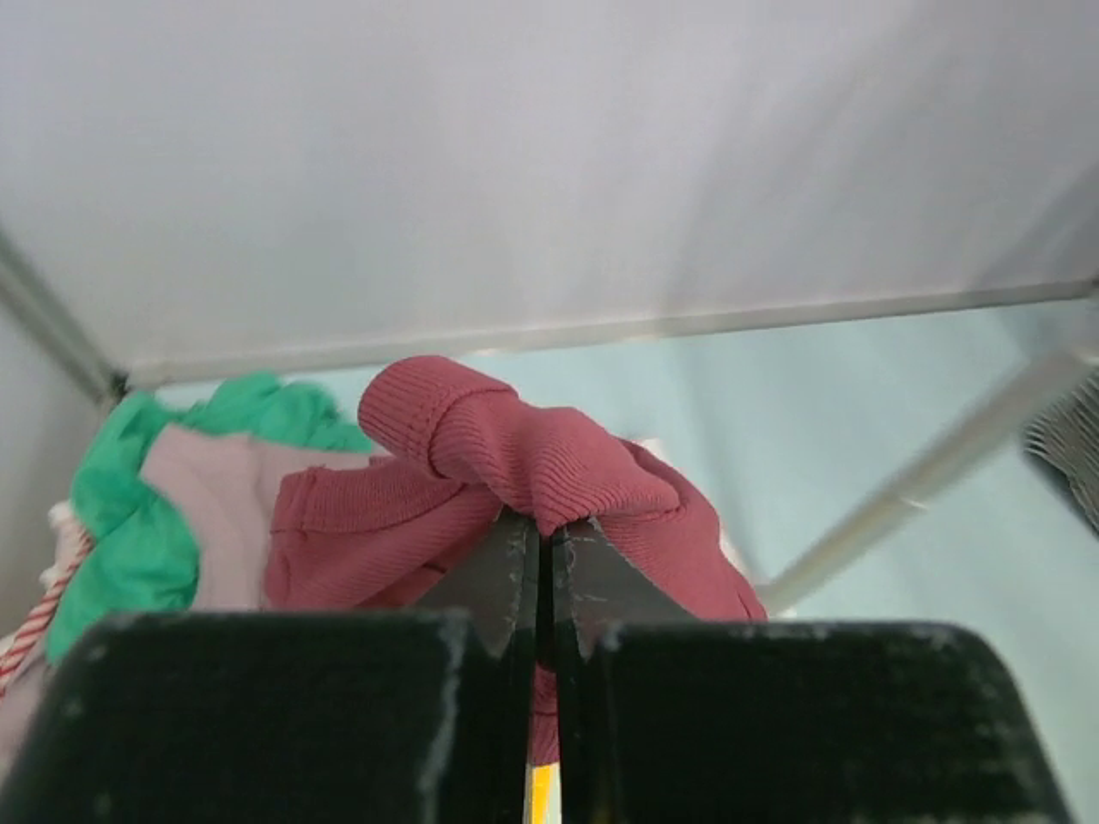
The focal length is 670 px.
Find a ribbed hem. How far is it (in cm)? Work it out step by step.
Position in the image: (406, 402)
Edge pixels: (383, 444), (464, 367)
Apparent size = √((464 − 383)² + (444 − 367)²) = 112 px
Real size ≈ 2.3 cm
Depth = focal length × real size ÷ apparent size = 670 × 2.3 ÷ 112 = 13.8 cm
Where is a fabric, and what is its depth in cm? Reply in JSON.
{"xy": [361, 536], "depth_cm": 15.2}
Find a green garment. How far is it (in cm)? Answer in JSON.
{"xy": [143, 562], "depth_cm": 45.7}
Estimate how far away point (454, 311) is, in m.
0.685
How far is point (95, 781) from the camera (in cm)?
3.0
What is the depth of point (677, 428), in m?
0.675
